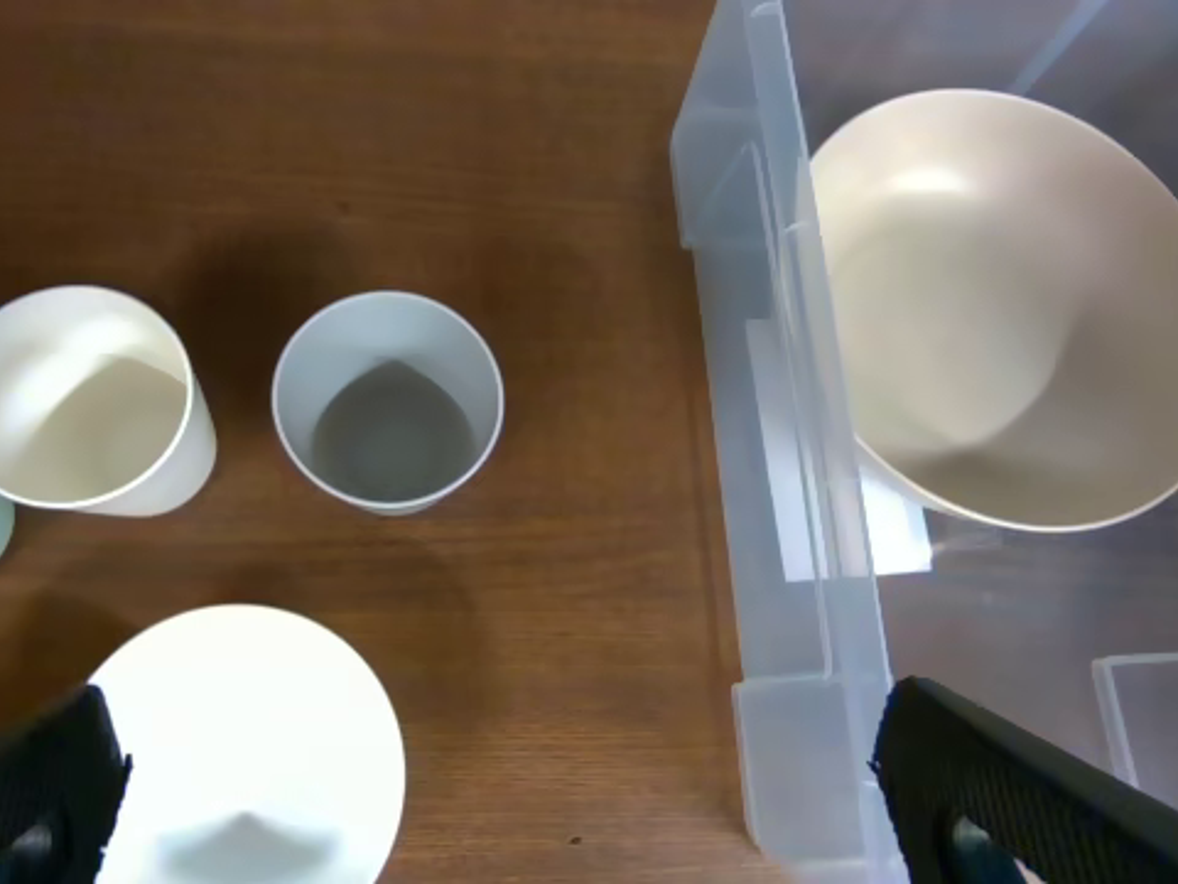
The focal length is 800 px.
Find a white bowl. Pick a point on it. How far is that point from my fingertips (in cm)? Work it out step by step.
Where the fingertips would meet: pixel (500, 726), depth ≈ 9.5 cm
White bowl: pixel (1036, 340), depth ≈ 37.4 cm
Ahead = object depth - fingertip depth = 37.4 - 9.5 = 27.9 cm
Right of the fingertips ≈ 25.1 cm
Down from the fingertips ≈ -8.3 cm
Straight-line distance = sqrt(ahead^2 + right^2 + down^2) = sqrt(27.9^2 + 25.1^2 + (-8.3)^2) = 38.4 cm
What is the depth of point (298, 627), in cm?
28.7
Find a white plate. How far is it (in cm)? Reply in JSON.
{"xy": [246, 698], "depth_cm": 30.9}
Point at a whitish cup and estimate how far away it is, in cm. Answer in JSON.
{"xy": [77, 418], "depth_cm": 32.2}
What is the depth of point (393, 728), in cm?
28.4
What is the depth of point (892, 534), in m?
0.367
